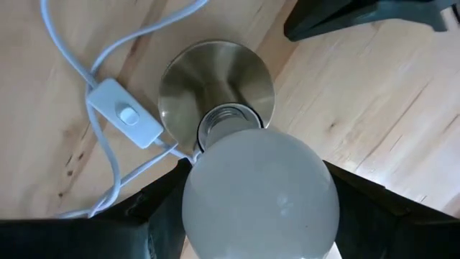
[request] What lateral offset separates the inline switch near (126, 114) from the gripper's fingertips?
[reply] 9.3 centimetres left, more or less.
[request] How far above or below the gripper's pointing line does the inline switch near (126, 114) sit in the in-hand camera?
[reply] Move 0.3 centimetres up.
